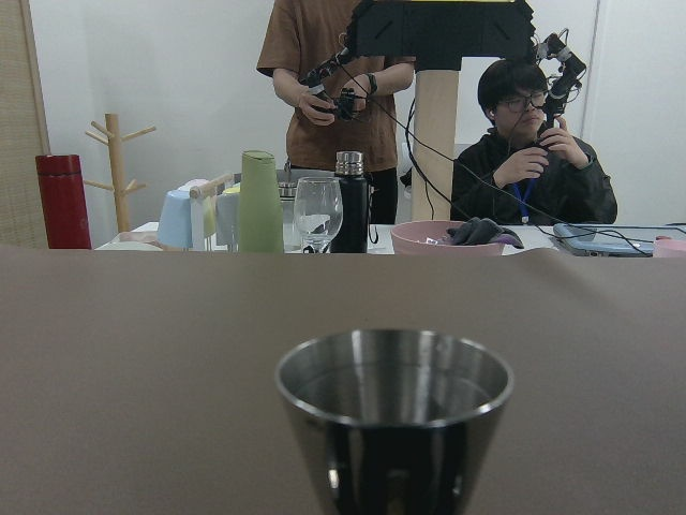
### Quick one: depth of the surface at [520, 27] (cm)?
116.1 cm

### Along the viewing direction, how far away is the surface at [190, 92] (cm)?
242.3 cm

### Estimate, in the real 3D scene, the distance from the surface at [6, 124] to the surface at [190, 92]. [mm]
1012 mm

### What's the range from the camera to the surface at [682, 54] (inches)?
96.4 in

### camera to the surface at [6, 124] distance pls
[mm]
1541 mm

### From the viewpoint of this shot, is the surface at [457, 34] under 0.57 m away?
No

